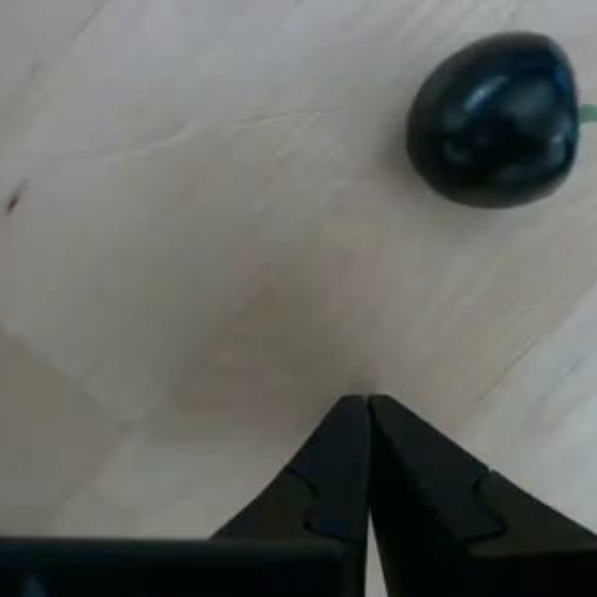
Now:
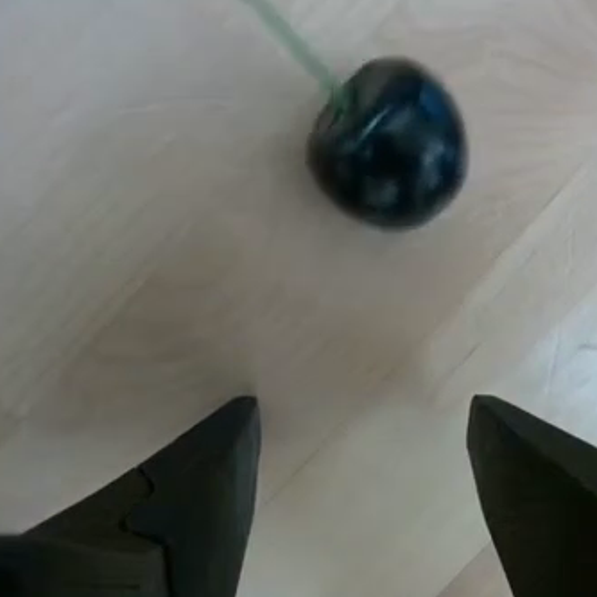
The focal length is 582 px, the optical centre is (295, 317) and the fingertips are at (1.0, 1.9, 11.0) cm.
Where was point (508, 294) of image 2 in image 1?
out of view
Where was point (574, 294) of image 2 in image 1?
out of view
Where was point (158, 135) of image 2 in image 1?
[275, 147]
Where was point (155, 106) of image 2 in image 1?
[272, 118]
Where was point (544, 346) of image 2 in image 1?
out of view
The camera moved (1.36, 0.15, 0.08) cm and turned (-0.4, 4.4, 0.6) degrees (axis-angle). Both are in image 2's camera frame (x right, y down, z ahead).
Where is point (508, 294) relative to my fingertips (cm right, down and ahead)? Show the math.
In image 1: out of view, so can't triangulate
Depth ≈ 14.1 cm
Right of the camera = (x - centre x) * depth / focal length = (508 - 295) * 14.1 / 582 = 5.2 cm
Down from the camera = (y - centre y) * depth / focal length = (294 - 317) * 14.1 / 582 = -0.6 cm
From the fingertips = (right, down, depth) - fingertips = (5.2, -0.6, 14.1) - (1.0, 1.9, 11.0) = (4.2, -2.5, 3.1) cm
Between the fingers? no
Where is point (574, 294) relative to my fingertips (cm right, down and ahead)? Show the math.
In image 1: out of view, so can't triangulate
Depth ≈ 14.6 cm
Right of the camera = (x - centre x) * depth / focal length = (574 - 295) * 14.6 / 582 = 7.0 cm
Down from the camera = (y - centre y) * depth / focal length = (294 - 317) * 14.6 / 582 = -0.6 cm
From the fingertips = (right, down, depth) - fingertips = (7.0, -0.6, 14.6) - (1.0, 1.9, 11.0) = (6.0, -2.5, 3.6) cm
Between the fingers? no
